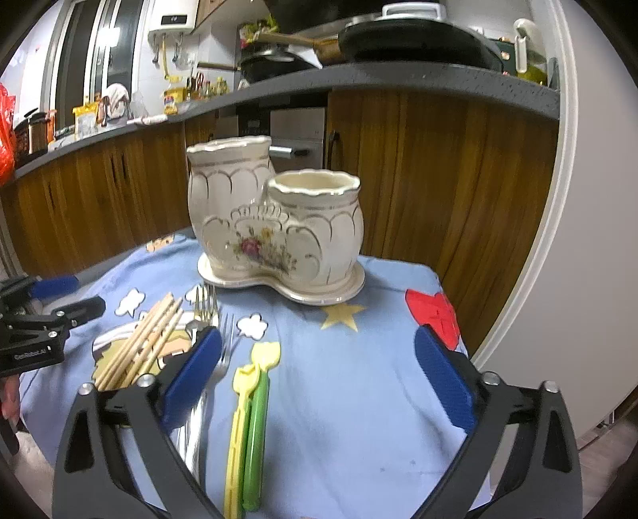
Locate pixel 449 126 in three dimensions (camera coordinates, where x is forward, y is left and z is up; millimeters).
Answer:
(291, -203, 206)

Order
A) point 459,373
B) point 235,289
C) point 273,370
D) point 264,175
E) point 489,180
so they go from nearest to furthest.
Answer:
1. point 459,373
2. point 273,370
3. point 264,175
4. point 235,289
5. point 489,180

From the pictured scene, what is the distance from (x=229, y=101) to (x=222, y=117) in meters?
0.156

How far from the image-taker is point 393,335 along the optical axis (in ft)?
0.682

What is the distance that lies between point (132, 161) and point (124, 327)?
121.4 cm

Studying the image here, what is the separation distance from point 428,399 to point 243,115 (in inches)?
32.31

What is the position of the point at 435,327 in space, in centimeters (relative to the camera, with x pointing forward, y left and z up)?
(21.4, -11.6, -6.4)

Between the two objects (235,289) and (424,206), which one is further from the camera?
(424,206)

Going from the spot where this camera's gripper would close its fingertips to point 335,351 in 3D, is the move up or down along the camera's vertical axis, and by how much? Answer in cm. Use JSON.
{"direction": "down", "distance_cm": 3.8}

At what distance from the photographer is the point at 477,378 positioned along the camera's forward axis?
0.210ft

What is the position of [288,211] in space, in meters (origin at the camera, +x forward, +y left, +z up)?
(0.187, 0.022, 0.039)

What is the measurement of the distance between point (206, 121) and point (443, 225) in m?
0.992

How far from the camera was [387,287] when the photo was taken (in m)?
0.264

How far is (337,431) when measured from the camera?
0.135 m

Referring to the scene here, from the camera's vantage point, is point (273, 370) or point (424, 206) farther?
point (424, 206)

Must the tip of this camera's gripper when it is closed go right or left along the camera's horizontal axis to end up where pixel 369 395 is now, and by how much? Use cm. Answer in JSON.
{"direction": "right", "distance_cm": 3.8}

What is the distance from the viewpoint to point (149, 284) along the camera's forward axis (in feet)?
0.819

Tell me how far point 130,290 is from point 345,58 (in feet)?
1.765

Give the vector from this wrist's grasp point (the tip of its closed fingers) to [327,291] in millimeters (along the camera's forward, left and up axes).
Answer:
(95, -9, 10)

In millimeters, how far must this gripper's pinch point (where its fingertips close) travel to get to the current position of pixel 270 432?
83

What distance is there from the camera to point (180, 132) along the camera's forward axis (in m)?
1.058

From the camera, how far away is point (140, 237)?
1.138 meters

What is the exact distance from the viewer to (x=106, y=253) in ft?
3.272

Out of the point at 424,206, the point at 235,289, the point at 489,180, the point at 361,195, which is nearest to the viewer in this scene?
the point at 235,289

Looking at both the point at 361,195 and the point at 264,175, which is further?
the point at 361,195

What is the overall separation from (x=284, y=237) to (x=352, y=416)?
144 millimetres

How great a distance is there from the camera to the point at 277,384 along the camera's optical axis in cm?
16.6
